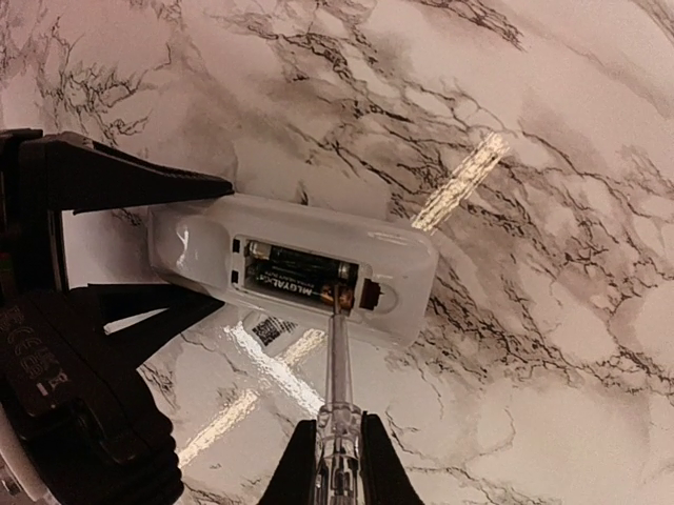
Who is nearer to the camera, the surface at [535, 433] or the screwdriver at [339, 357]? screwdriver at [339, 357]
How much is the distance from the screwdriver at [339, 357] to the surface at [376, 442]? Give it in metres. Roughly is fine. 0.03
How far away does the surface at [617, 354] sit from the point where this was shot? Give it in metres. Roughly is fine. 0.14
What distance separates the surface at [519, 349] from the camera? Give it in metres. Roughly is fine. 0.15
Could you estimate how far the surface at [430, 54] is from the camera? Give it in metres. Roughly is fine. 0.15
Work out how far the surface at [376, 442] is from the camera's viewpoint. Give it in metres. Roughly is fine. 0.08
Estimate depth: the surface at [618, 240]. Give it in metres. Roughly is fine. 0.14
Give me the range from the camera to the surface at [642, 185]. Give it in metres. Roughly is fine. 0.14
